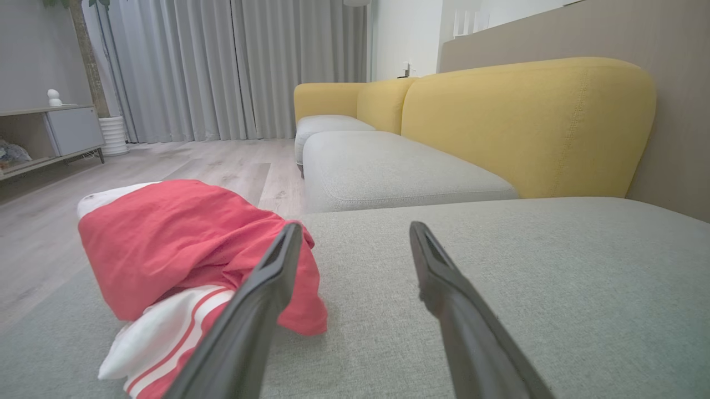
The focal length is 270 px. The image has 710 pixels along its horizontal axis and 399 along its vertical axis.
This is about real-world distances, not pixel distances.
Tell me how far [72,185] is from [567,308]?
8.722ft

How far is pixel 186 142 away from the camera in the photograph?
3.304 m

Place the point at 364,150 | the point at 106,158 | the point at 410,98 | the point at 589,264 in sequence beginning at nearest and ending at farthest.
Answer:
the point at 589,264 < the point at 364,150 < the point at 410,98 < the point at 106,158

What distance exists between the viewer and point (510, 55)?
3.954ft

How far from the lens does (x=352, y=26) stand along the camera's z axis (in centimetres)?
327.5

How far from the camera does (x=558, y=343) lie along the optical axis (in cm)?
22.1

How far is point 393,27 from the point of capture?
2487 millimetres

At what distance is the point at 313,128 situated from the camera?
1.839 metres

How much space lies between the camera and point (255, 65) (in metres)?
3.222

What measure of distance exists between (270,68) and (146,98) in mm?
1508

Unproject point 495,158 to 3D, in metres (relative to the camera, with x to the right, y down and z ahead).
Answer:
(0.467, -0.179, 0.895)

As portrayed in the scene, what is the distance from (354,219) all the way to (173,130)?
378.3 cm

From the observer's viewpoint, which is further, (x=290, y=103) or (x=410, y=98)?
(x=290, y=103)

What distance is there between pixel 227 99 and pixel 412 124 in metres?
2.738

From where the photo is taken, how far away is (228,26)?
9.861 feet

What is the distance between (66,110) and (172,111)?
55.47 inches

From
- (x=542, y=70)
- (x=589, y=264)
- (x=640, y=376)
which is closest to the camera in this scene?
(x=640, y=376)

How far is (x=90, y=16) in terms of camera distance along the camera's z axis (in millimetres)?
2582

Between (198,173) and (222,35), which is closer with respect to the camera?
(198,173)

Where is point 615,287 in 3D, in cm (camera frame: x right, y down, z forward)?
(28.3, 8.2, 28.1)

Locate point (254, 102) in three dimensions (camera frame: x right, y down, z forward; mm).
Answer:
(-1270, -1378, 3382)

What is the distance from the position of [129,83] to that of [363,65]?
278.3 cm
